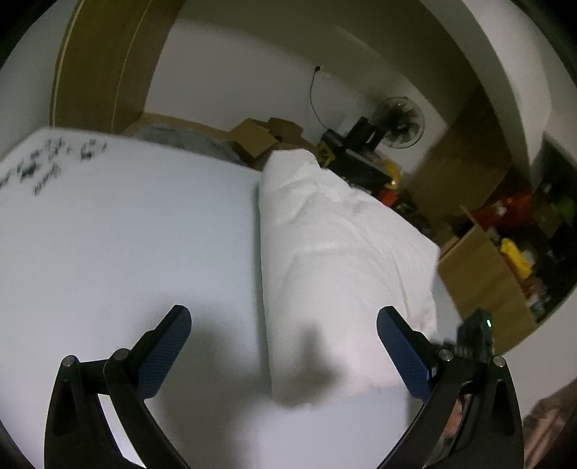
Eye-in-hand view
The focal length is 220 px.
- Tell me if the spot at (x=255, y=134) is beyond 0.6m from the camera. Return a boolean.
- true
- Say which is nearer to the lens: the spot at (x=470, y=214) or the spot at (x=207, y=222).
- The spot at (x=207, y=222), by the look of it.
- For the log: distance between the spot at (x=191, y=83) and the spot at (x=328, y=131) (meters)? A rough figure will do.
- It comes to 1.2m.
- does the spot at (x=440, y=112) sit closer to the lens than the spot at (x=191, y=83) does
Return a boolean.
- false
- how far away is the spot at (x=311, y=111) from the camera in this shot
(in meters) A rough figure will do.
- Its depth is about 1.6m.
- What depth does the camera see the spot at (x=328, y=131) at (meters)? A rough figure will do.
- Looks like 1.6m.
